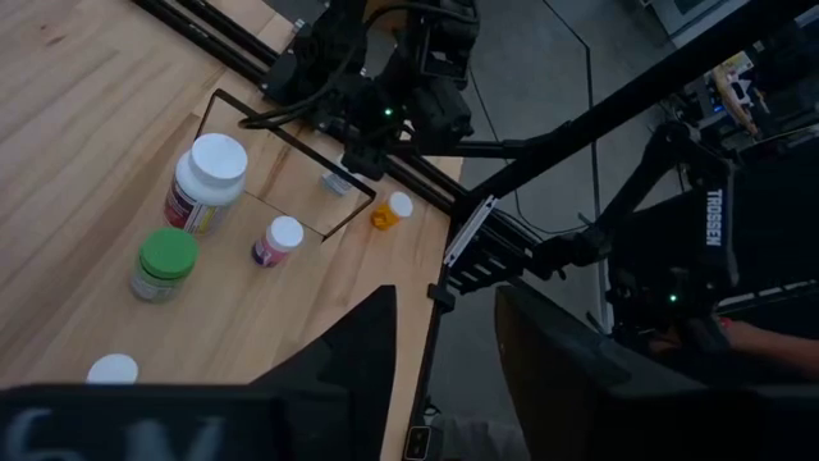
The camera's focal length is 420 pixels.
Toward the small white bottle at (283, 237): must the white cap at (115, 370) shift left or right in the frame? Right.
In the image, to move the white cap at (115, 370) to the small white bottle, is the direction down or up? Up.
